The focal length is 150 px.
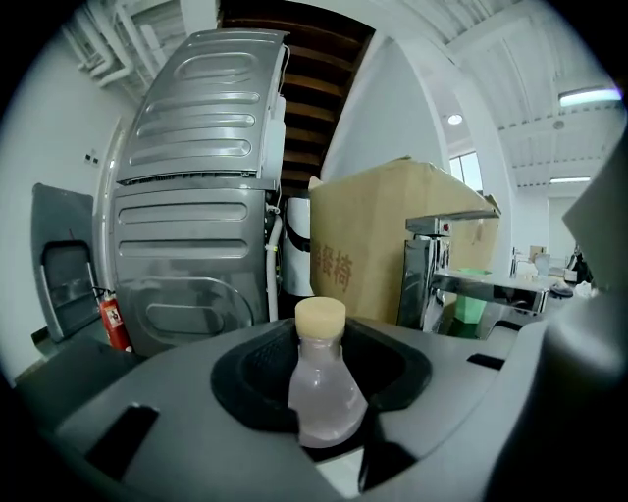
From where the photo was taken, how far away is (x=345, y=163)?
57.25 inches

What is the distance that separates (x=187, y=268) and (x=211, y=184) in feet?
0.73

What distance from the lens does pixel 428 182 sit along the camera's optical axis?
0.607ft

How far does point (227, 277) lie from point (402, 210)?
0.41 m

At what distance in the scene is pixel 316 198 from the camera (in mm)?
511

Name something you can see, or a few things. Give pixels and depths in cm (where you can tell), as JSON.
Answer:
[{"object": "bottle", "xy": [324, 397]}, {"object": "tap", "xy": [432, 266], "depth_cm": 13.3}, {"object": "matt cap", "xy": [321, 317]}]

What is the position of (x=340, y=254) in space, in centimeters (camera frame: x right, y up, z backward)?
(6.4, -1.3, -36.2)

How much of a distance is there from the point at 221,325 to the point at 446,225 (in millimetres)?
514

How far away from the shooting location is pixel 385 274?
0.799 feet

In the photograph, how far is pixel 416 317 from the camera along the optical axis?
0.14 meters

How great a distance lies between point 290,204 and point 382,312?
1.03m

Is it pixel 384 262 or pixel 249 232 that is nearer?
pixel 384 262

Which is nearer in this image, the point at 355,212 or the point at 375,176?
the point at 375,176

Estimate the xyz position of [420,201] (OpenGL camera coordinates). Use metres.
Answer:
(0.162, 0.073, -0.194)

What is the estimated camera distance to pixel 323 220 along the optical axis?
460 millimetres

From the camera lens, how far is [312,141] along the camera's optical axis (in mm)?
1454

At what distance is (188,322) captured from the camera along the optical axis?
314 mm

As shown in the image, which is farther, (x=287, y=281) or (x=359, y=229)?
(x=287, y=281)
